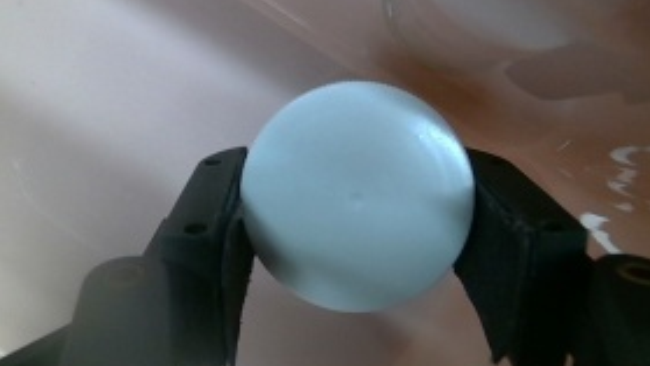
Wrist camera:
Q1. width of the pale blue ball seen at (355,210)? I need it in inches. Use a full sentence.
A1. A grasp on the pale blue ball seen at (355,210) requires a jaw opening of about 1.5 inches.

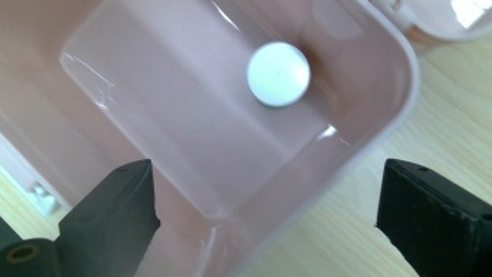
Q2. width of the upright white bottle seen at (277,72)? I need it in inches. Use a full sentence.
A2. A grasp on the upright white bottle seen at (277,72) requires a jaw opening of about 1.6 inches.

